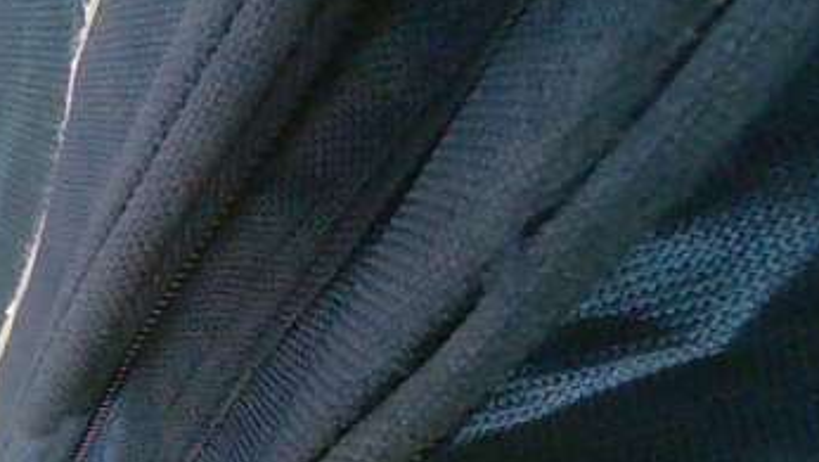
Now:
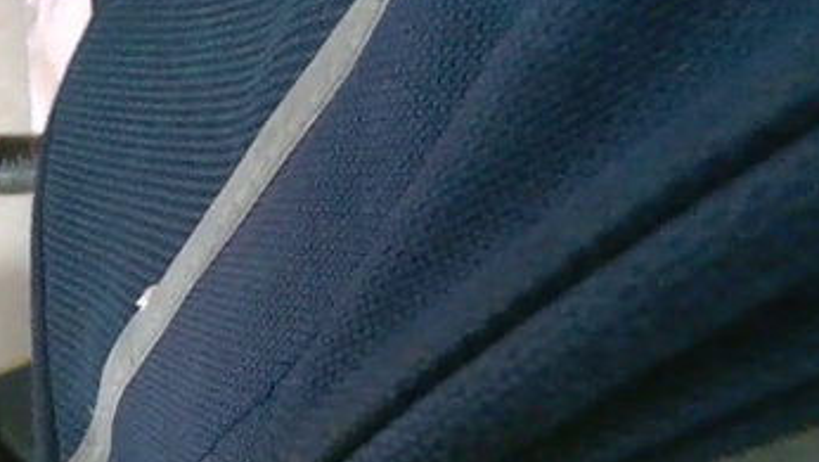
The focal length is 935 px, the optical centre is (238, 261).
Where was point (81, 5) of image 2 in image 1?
out of view
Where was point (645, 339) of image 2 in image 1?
on the gripper
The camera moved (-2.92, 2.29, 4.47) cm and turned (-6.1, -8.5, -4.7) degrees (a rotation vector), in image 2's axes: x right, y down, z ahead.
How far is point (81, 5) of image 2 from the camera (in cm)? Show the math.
Same point in image 1: out of view, so can't triangulate
Depth by eye ≈ 56.4 cm
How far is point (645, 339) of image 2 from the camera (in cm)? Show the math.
Same point in image 1: it moves with the camera, so can't triangulate
Depth by eye ≈ 5.0 cm
